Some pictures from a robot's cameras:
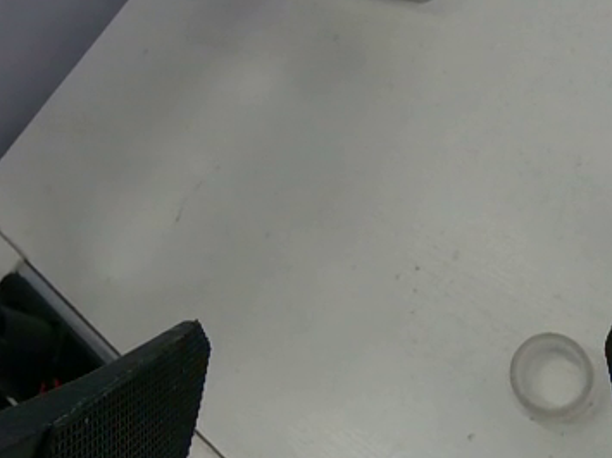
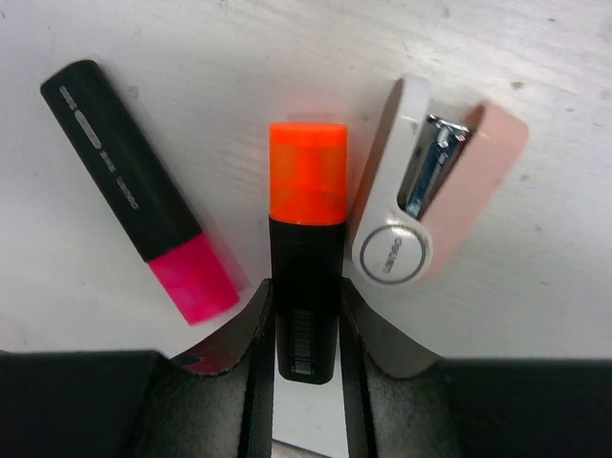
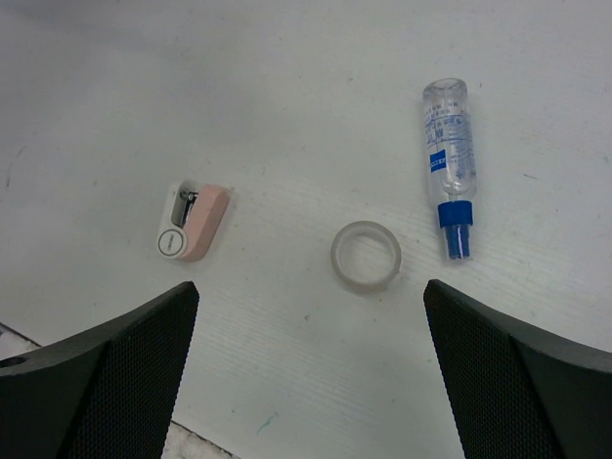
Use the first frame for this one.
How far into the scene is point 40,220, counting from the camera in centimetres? 69.6 cm.
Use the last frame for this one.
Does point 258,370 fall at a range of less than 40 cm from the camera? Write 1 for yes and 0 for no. 1
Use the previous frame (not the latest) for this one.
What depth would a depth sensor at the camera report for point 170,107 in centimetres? 13.8 cm.
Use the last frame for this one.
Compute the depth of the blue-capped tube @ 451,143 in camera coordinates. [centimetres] 26.3 cm.
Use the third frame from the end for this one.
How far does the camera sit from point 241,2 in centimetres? 68.5 cm.
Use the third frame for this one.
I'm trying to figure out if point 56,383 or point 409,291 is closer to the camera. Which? Point 56,383.
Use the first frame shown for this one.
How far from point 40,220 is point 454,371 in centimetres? 44.7 cm.
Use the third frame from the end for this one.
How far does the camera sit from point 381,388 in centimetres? 45.4 cm.
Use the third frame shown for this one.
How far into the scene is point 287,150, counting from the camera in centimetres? 32.1 cm.
